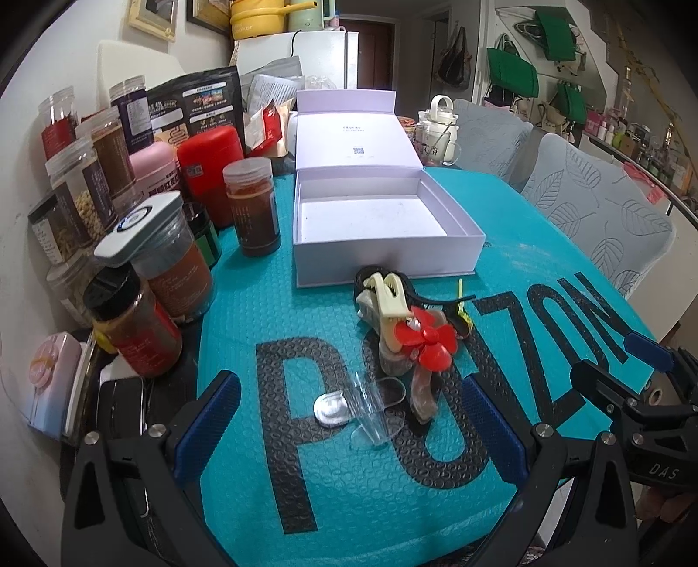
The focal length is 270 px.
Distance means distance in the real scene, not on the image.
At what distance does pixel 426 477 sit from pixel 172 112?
0.576 metres

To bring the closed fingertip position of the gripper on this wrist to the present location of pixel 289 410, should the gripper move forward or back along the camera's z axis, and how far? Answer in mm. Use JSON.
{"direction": "forward", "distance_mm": 68}

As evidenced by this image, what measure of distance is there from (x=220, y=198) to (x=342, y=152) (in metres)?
0.225

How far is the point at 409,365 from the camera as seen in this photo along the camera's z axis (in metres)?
0.215

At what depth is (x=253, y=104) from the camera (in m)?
0.541

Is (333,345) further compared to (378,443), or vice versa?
(333,345)

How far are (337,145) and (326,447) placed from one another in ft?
1.528

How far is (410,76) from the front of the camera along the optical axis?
255.7 centimetres

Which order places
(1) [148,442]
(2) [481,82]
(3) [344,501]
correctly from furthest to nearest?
1. (2) [481,82]
2. (3) [344,501]
3. (1) [148,442]

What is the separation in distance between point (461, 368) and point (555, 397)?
0.114 meters

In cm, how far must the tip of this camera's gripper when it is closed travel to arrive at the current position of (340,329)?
12.7

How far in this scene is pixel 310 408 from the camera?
0.657 ft

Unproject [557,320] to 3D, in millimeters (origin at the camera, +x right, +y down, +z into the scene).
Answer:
(269, 33, 265)

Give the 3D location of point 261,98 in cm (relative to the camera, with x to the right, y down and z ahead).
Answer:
(-21.8, -50.1, 52.3)

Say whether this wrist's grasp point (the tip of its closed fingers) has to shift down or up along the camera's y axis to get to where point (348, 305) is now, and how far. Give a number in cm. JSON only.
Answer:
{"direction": "up", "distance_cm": 2.4}

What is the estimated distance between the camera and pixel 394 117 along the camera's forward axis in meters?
0.503

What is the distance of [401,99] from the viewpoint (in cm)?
295.8

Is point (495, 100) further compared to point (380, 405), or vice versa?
point (495, 100)

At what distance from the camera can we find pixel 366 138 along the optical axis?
0.453m

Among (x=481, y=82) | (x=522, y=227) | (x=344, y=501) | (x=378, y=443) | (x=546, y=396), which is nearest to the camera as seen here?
(x=344, y=501)

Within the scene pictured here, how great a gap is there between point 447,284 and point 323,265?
0.148 metres

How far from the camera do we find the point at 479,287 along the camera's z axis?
301 mm

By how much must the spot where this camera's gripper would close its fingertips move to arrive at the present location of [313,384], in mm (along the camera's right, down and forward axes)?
(-29, 41, 87)

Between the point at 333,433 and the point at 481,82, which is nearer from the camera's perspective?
the point at 333,433

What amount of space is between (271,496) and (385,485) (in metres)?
0.083

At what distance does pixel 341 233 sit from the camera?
0.368 m

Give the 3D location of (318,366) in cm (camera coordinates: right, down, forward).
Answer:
(-2.5, 6.4, 23.0)
